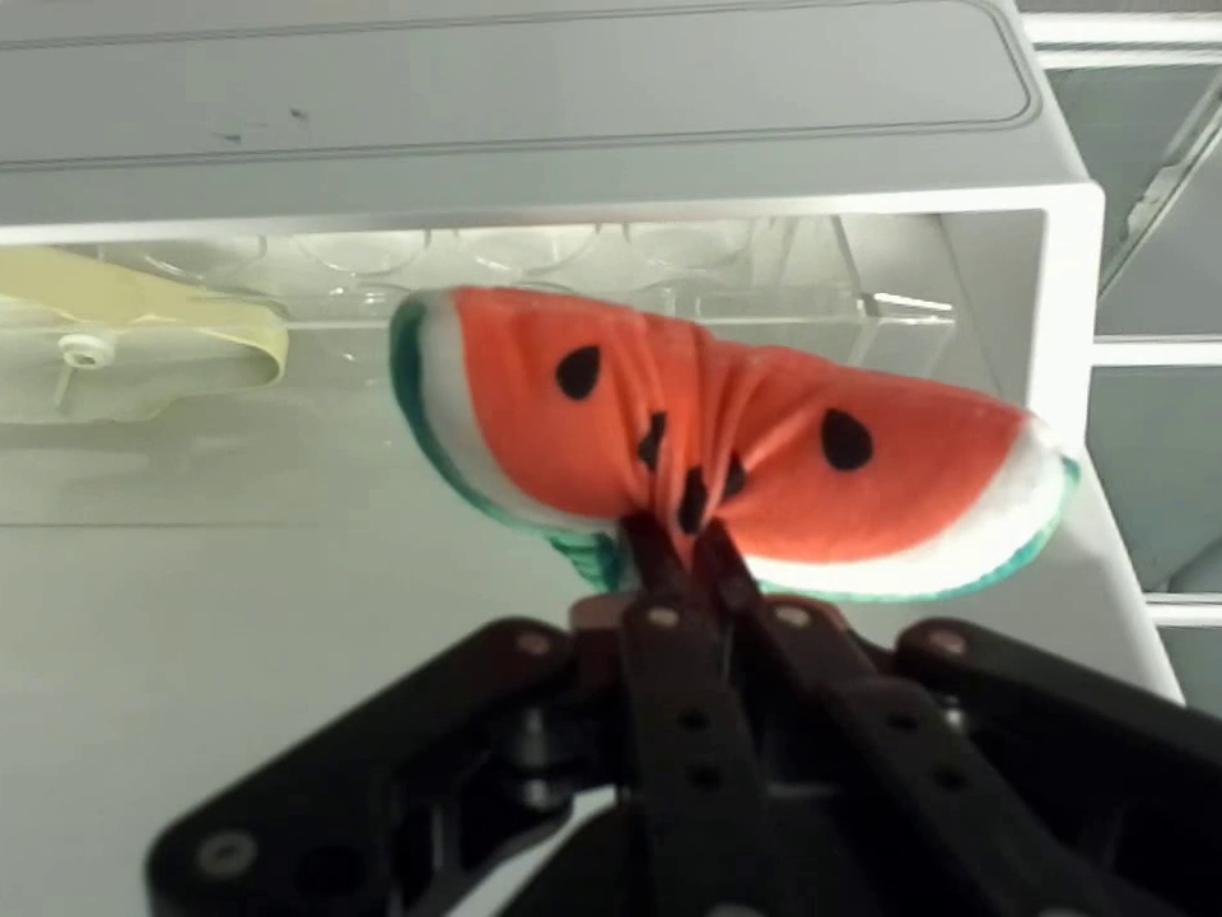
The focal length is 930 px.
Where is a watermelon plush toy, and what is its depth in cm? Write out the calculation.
Pixel: (822, 470)
Endpoints: (395, 397), (1042, 543)
Span in the image = sqrt((1042 - 395)^2 + (543 - 397)^2) = 663 px
Actual span: about 11.2 cm
Distance = focal length * actual span / span in the image = 930 * 11.2 / 663 = 15.7 cm
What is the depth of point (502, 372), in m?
0.16
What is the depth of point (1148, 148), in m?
0.95
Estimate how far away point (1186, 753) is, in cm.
9.8
